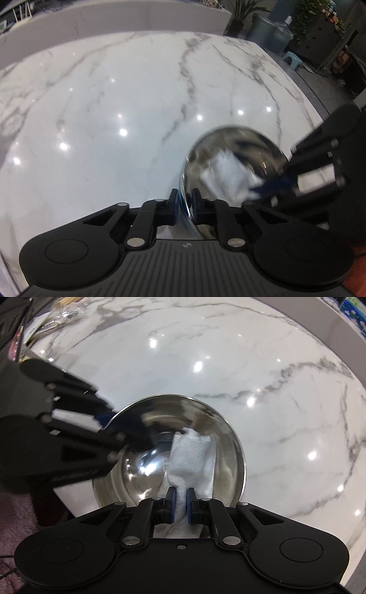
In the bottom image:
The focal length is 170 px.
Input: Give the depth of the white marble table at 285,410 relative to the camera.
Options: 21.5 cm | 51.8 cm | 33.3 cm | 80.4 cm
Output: 21.5 cm
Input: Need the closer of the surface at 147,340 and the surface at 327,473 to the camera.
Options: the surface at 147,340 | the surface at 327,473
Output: the surface at 327,473
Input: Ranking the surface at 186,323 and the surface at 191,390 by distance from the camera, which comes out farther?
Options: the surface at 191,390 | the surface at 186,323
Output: the surface at 186,323
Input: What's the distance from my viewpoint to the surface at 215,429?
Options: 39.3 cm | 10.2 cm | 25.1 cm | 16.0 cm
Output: 16.0 cm
